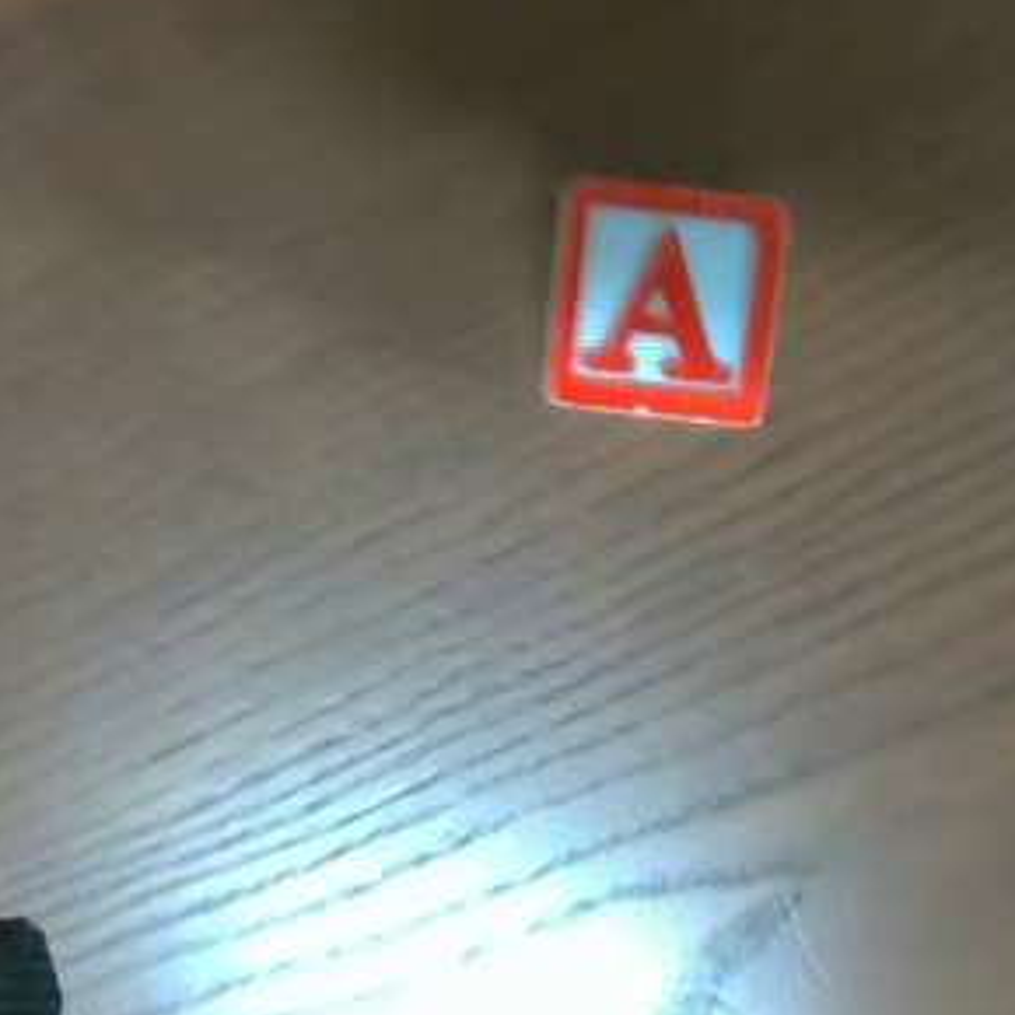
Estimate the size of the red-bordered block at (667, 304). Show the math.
Real span ≈ 2.9 cm
Endpoints: (656, 414), (679, 191)
Span in pixels = sqrt((679 - 656)^2 + (414 - 191)^2) = 224 px
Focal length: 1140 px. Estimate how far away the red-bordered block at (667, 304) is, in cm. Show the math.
Depth = focal length * real span / span in pixels = 1140 * 2.9 / 224 = 14.8 cm
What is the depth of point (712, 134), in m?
0.173
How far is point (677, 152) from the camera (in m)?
0.173
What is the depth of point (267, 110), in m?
0.170
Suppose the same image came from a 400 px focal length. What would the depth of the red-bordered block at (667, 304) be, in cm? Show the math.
Depth = focal length * real span / span in pixels = 400 * 2.9 / 224 = 5.2 cm
